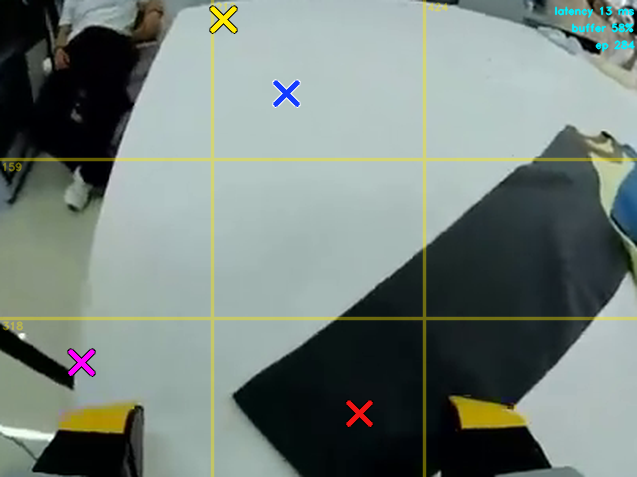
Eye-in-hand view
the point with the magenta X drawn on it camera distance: 5.7 inches.
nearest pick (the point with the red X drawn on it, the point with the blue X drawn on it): The point with the red X drawn on it.
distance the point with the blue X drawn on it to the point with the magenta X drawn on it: 11.9 inches.
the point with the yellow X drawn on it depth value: 22.0 inches.
